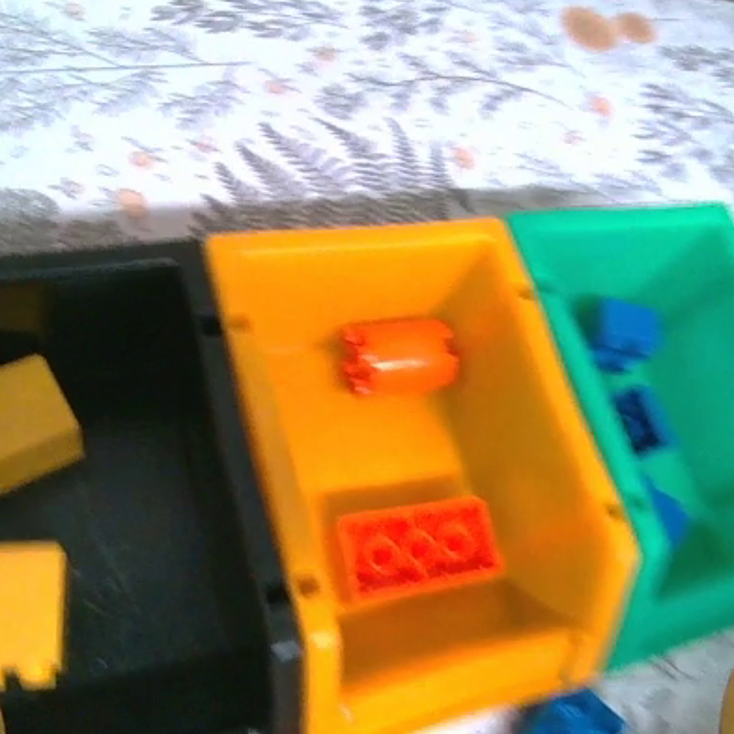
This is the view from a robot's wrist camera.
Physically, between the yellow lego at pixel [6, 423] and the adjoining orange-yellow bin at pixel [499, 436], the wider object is the adjoining orange-yellow bin.
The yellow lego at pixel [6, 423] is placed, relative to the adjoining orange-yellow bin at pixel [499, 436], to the left in this shot.
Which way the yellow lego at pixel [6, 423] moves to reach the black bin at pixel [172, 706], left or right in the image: right.
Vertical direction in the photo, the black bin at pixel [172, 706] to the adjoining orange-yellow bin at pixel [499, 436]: up.
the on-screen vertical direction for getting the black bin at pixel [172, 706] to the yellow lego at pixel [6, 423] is up
